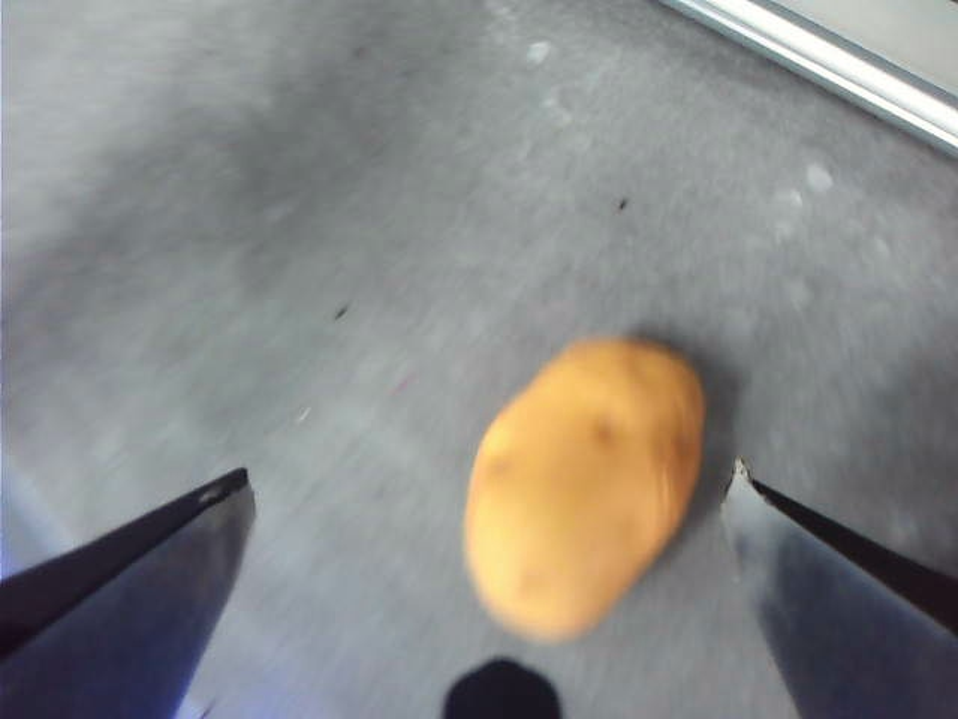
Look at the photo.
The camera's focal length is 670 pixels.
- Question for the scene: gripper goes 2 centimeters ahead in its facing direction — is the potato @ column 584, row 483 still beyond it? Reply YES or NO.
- YES.
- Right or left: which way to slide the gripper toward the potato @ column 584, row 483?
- Looks like right.
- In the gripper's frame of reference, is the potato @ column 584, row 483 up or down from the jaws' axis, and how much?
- It's 2.8 centimeters down.
